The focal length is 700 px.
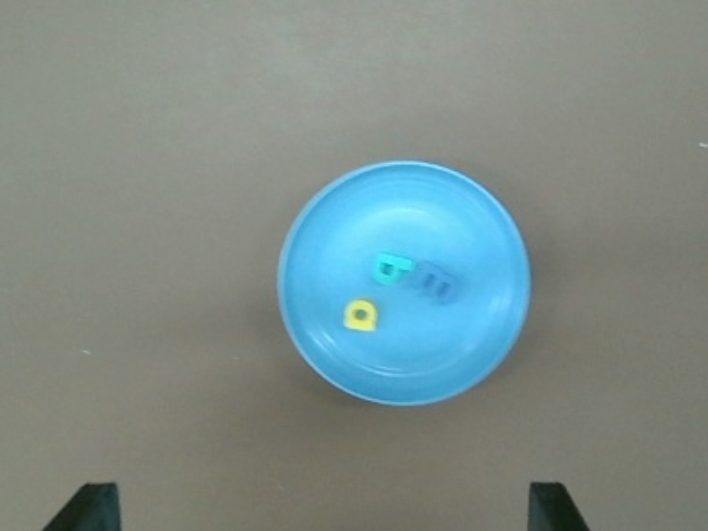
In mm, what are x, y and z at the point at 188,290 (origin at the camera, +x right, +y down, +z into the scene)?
(-138, 20, 584)

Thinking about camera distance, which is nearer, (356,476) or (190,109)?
(190,109)

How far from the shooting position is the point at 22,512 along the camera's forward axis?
0.624 metres

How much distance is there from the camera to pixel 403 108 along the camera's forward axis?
1.810ft

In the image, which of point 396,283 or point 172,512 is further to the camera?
point 172,512

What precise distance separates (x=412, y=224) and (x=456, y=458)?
0.208m

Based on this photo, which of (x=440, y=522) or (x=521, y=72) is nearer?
(x=521, y=72)

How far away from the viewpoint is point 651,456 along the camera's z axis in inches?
23.40

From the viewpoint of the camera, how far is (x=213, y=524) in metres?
0.620

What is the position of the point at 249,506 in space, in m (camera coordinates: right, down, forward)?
(-0.091, 0.211, 0.616)

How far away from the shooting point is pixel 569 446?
0.595m

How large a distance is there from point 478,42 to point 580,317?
241 millimetres

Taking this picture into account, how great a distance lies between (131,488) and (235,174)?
0.292m

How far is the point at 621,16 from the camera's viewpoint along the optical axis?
533 millimetres

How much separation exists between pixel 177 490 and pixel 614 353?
39.4cm

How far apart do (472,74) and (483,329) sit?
20.6cm

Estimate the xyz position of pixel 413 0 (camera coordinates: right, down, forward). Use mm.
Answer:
(47, -209, 538)

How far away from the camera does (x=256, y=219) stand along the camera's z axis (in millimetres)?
571

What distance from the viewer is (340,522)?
61.6 centimetres

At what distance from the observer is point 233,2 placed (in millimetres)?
543

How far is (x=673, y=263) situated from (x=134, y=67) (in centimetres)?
46.8
